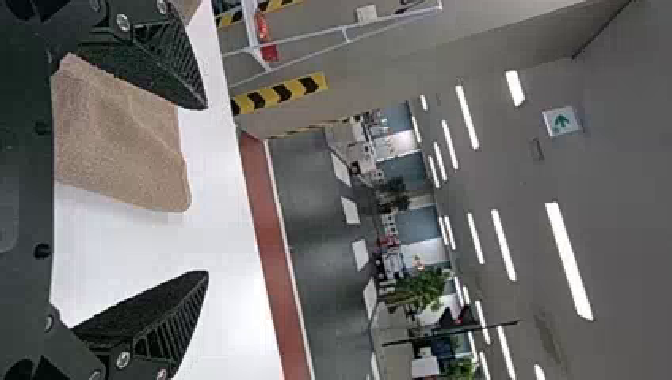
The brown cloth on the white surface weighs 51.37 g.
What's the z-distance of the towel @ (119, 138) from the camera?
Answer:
0.34 meters.
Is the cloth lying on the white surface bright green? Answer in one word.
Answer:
No
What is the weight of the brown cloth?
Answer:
51.37 g
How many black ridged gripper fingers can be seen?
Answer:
Two
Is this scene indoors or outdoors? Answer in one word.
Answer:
Indoors
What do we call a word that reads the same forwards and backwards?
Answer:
A word that reads the same in both directions is called a palindrome.
